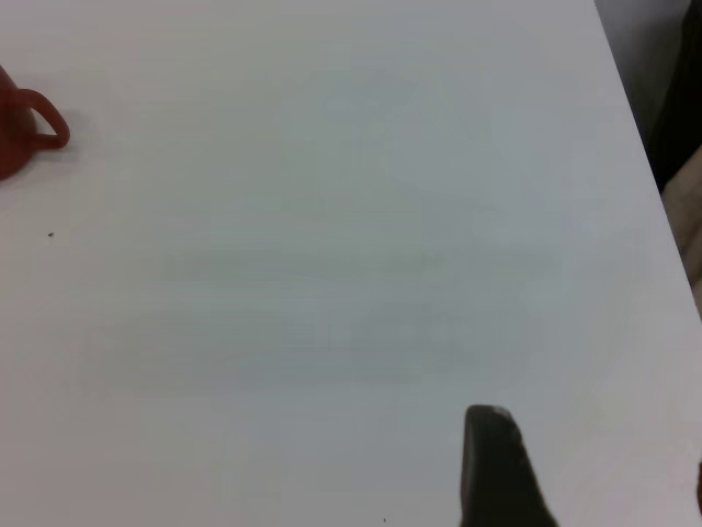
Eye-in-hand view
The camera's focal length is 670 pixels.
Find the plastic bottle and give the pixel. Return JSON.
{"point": null}
Give a pixel on the red cup, and its distance along the optical axis in inches. Return JSON.
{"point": [21, 131], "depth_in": 20}
Camera-wise, pixel (616, 251) or pixel (235, 20), which is closer? Return JSON.
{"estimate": "pixel (616, 251)"}
At what distance from the camera does pixel (298, 451) appear, in inches? Return JSON.
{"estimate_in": 17}
